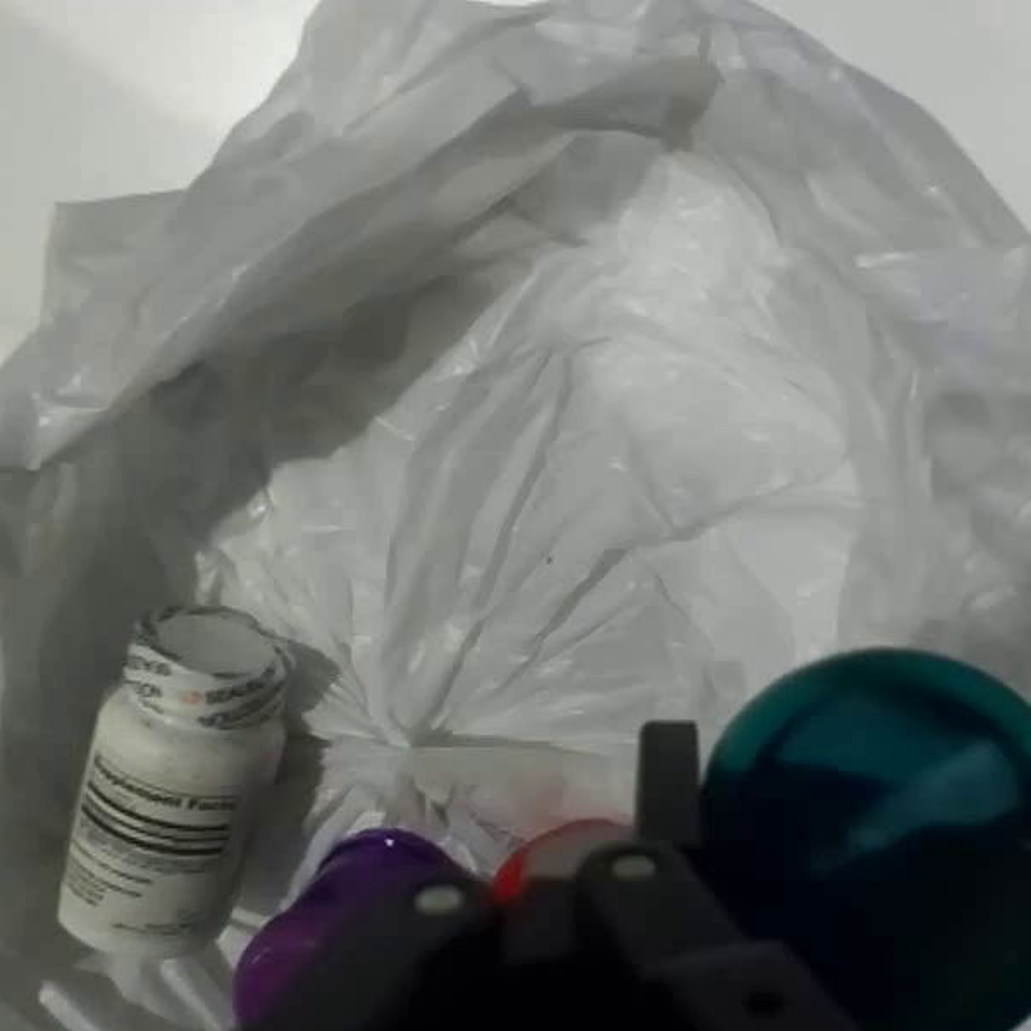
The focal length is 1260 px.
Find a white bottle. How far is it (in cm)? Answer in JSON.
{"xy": [162, 809], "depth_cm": 30.7}
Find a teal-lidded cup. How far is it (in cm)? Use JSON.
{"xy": [897, 825], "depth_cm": 15.8}
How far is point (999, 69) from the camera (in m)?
0.281
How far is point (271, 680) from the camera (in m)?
0.311
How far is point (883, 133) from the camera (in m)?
0.237
